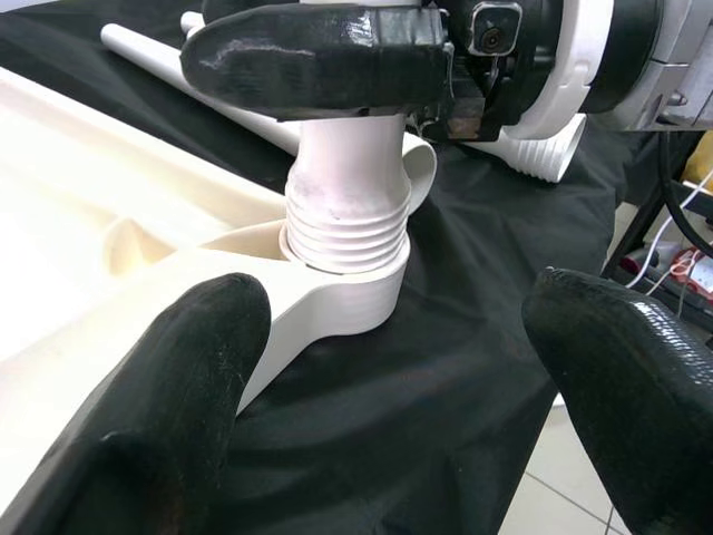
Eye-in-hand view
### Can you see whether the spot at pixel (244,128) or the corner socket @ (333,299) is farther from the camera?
the spot at pixel (244,128)

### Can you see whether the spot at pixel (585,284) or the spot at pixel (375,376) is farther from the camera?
the spot at pixel (375,376)

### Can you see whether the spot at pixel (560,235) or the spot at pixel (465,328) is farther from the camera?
the spot at pixel (560,235)

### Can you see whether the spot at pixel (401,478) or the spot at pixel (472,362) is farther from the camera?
the spot at pixel (472,362)

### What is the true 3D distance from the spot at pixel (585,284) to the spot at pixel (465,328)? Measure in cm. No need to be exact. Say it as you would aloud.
twelve centimetres

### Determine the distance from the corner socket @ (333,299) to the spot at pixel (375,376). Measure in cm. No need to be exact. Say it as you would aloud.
three centimetres

